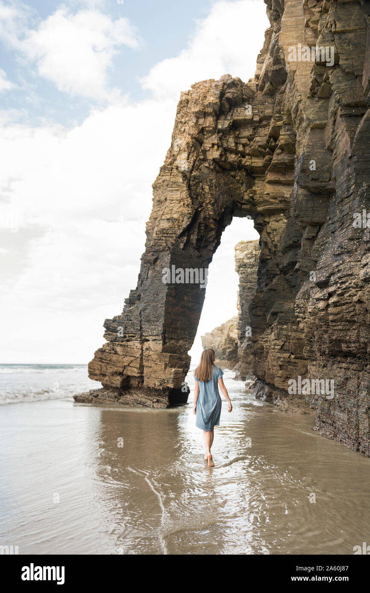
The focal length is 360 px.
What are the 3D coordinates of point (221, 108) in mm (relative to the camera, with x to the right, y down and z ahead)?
(1950, -9954, 19016)

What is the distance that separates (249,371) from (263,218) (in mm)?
20596

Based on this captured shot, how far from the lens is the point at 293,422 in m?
11.4

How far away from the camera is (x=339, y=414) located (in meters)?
8.16

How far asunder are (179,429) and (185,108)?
1651 centimetres

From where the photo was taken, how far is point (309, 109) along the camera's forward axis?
11336 millimetres

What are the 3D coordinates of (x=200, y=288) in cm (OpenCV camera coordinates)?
(82, -44, 1903)

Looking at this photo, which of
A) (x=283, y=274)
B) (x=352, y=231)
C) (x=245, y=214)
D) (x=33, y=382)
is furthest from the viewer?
(x=33, y=382)

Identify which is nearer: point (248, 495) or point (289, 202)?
point (248, 495)

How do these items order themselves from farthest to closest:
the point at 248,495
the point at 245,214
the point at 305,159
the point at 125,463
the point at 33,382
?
the point at 33,382, the point at 245,214, the point at 305,159, the point at 125,463, the point at 248,495

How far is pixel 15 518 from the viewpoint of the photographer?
4027 millimetres

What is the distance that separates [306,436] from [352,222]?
5.27m

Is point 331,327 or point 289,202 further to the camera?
point 289,202

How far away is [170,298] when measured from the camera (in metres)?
17.5

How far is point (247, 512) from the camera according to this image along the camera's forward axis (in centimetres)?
411

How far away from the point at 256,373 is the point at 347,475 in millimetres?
15334

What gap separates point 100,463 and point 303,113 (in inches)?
458

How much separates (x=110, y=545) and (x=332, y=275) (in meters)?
6.84

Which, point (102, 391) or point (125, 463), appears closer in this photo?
point (125, 463)

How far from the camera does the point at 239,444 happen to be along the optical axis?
7.89m

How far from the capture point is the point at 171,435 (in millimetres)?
9195

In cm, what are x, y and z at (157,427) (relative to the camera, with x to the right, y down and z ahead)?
(-80, 387, 1066)

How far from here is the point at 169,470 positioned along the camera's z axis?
5.88 meters
